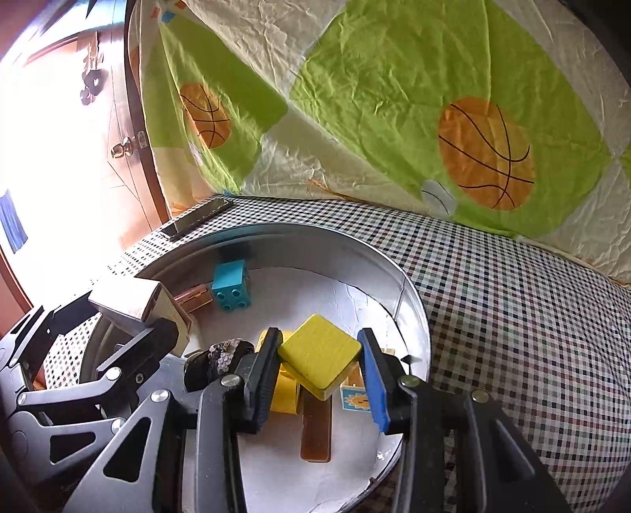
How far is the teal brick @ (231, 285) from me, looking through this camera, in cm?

21.7

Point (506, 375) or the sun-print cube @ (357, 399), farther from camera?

point (506, 375)

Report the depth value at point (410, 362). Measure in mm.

165

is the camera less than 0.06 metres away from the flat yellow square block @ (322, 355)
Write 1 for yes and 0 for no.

0

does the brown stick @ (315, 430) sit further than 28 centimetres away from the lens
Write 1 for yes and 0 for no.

0

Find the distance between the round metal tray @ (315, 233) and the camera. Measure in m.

0.233

